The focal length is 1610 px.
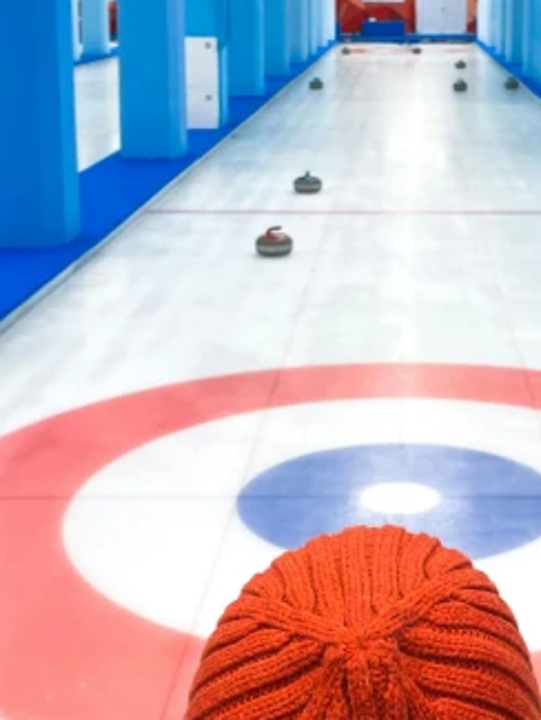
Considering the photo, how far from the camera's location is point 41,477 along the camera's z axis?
6.96 metres

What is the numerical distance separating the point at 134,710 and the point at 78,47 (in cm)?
4193

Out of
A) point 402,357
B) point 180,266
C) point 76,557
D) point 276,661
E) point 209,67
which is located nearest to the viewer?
point 276,661

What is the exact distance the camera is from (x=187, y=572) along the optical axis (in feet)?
18.8

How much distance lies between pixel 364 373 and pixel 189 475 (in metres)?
2.07

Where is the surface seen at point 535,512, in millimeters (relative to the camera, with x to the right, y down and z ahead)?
(1050, 605, 6304)

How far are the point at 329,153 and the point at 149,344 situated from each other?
11291mm

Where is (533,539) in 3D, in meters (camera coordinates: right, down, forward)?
(0.99, 0.67, 5.98)

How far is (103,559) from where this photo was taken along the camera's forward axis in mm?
5885

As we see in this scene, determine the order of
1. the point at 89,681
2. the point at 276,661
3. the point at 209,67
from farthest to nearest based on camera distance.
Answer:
the point at 209,67, the point at 89,681, the point at 276,661

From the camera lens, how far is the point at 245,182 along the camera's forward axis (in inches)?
684

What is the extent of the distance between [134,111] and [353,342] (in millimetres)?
9949

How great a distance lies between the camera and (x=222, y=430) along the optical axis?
7.61m

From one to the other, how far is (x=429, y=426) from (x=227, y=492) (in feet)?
4.57

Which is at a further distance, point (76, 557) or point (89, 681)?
point (76, 557)

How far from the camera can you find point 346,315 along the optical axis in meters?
10.3

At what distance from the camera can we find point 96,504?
6535 millimetres

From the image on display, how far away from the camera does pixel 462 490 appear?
6.60 meters

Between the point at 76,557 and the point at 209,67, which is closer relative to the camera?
the point at 76,557

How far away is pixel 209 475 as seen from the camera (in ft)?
22.7

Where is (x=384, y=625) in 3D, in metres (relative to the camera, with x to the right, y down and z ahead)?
(0.08, 0.19, 1.14)

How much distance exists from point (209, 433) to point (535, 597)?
8.27 feet

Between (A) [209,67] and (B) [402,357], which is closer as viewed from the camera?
(B) [402,357]
